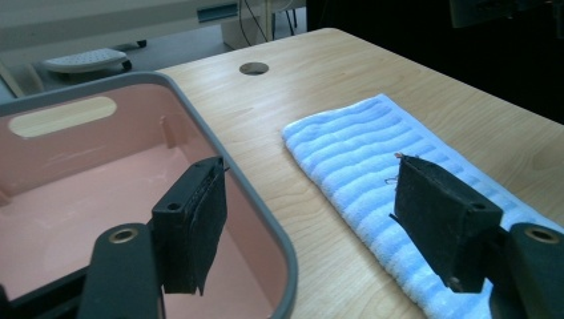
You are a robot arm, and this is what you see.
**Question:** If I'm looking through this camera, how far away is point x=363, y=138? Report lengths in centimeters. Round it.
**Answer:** around 32 centimeters

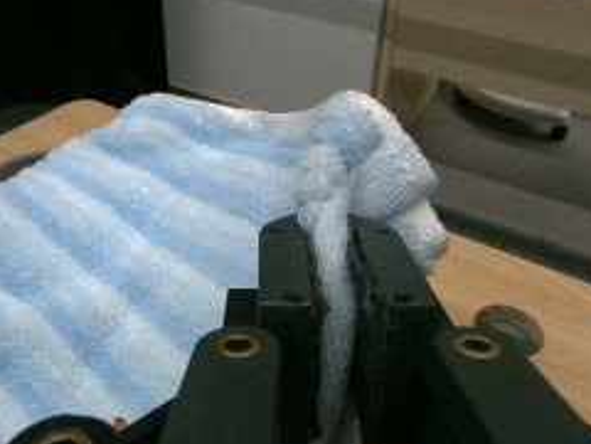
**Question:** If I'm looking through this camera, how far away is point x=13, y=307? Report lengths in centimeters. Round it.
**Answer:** around 12 centimeters

